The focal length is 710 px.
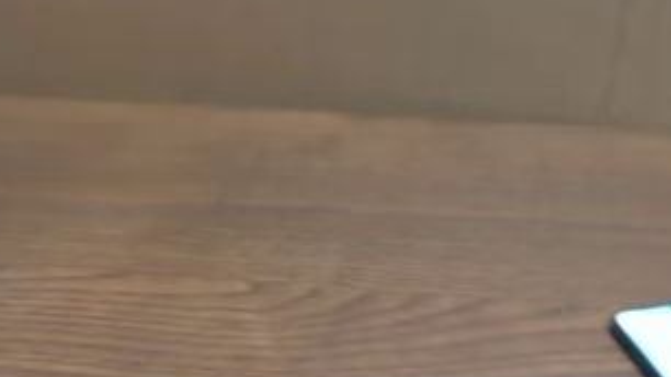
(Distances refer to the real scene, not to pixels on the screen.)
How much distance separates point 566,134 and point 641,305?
0.227m

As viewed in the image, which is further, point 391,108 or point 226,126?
point 391,108

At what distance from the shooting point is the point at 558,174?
0.527 metres

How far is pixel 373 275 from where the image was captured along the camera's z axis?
413 millimetres

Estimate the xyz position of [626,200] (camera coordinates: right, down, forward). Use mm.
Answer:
(203, 8, 492)

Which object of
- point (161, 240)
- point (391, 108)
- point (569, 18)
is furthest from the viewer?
point (391, 108)

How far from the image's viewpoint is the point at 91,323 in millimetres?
375

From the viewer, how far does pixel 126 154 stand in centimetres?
55.0

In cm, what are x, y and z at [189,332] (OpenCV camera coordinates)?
(-7.5, 7.4, 37.0)

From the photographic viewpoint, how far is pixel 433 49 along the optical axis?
0.605m

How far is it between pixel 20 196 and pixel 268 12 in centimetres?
25.1

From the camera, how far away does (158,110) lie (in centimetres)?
62.4

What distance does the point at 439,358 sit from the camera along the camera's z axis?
0.353 metres

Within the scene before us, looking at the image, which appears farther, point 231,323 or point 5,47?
point 5,47

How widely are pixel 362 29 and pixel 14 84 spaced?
34.1cm

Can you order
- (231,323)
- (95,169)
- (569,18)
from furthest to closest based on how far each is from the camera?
(569,18) > (95,169) > (231,323)

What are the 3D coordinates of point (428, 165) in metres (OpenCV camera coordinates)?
(0.070, -0.017, 0.536)

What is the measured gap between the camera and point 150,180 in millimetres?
512

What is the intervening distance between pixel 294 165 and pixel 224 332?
190 millimetres

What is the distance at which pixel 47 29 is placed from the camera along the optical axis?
25.66 inches

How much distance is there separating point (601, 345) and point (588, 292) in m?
0.044

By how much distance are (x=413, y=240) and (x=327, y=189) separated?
84mm
